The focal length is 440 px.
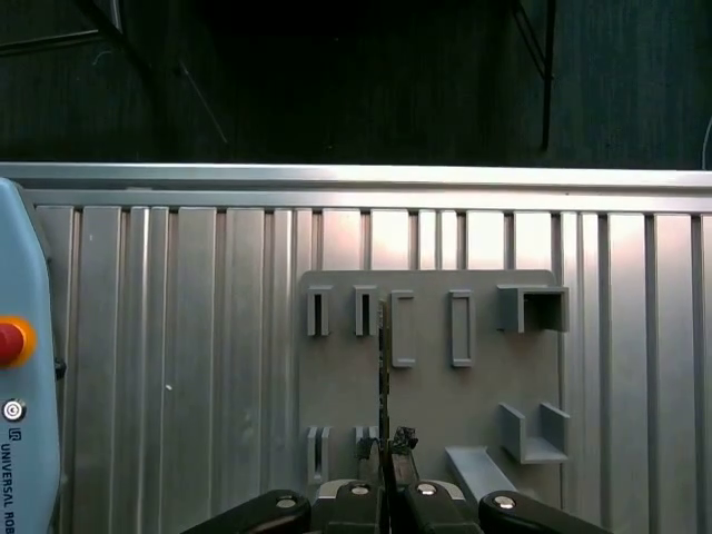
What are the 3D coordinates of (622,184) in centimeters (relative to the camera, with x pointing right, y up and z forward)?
(22.5, 7.5, 36.6)

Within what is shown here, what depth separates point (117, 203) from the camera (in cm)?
36.2

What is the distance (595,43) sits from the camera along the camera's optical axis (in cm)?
123.4

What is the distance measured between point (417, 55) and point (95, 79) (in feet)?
2.988

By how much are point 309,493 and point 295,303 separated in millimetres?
150

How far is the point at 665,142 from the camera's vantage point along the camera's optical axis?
3.995 feet

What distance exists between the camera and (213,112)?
1.214m

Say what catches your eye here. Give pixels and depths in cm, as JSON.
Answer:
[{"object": "grey fixture plate", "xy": [428, 384], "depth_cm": 35.3}]

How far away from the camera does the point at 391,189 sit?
365mm

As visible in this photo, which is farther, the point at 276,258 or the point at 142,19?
the point at 142,19

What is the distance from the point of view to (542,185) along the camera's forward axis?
366 mm

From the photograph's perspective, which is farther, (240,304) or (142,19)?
(142,19)

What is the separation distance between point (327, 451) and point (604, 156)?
1.224 m

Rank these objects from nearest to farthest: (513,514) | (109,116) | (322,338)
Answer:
(513,514) → (322,338) → (109,116)

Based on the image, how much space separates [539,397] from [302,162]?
984 mm

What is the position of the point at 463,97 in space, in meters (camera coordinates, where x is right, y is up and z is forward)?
(0.301, 0.486, 1.214)

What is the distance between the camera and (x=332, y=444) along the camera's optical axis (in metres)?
0.351

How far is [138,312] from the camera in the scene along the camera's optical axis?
0.358 m
